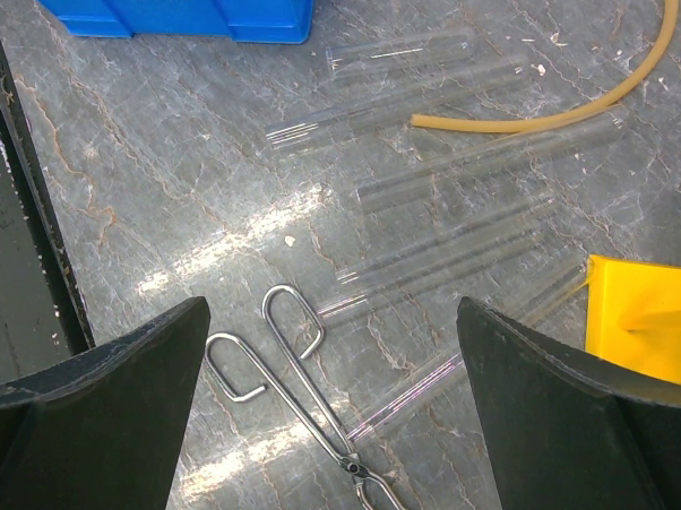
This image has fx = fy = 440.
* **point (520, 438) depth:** 4.0 in
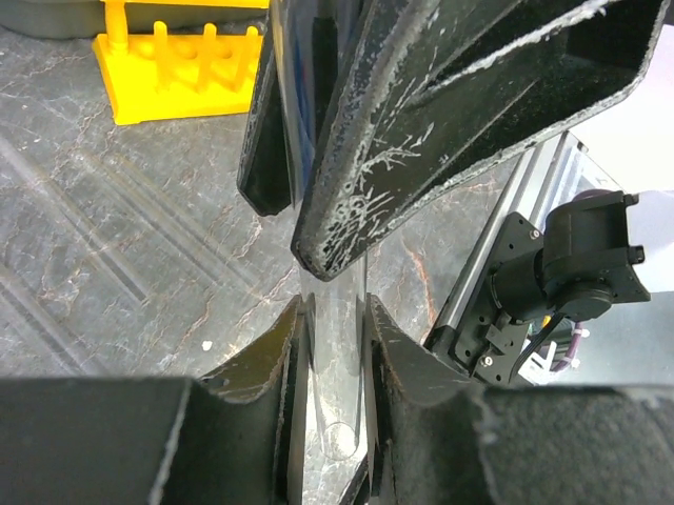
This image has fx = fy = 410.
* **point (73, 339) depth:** 10.6 in
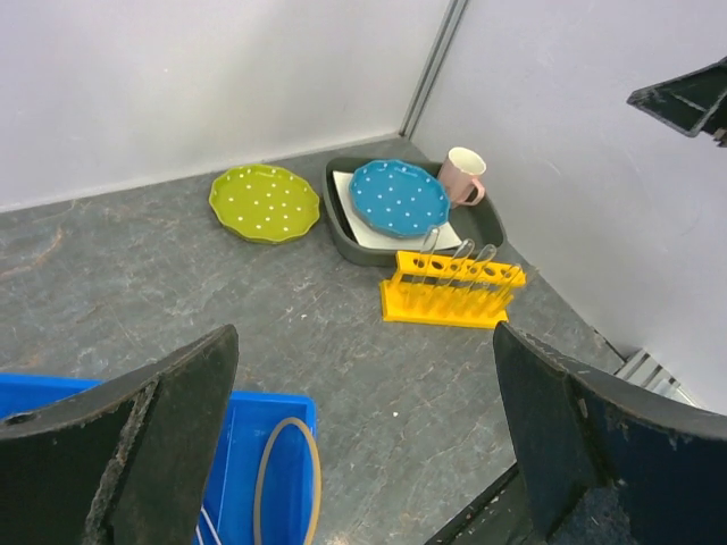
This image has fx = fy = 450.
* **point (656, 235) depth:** 30.8 in
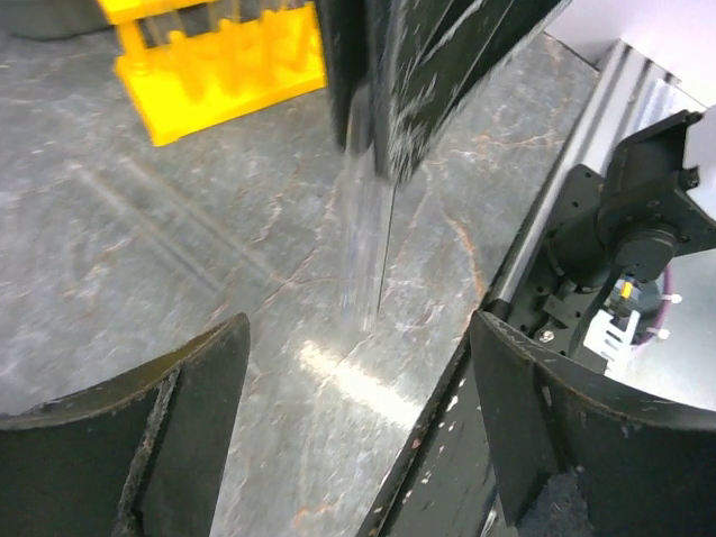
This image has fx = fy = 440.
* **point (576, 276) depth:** 14.4 in
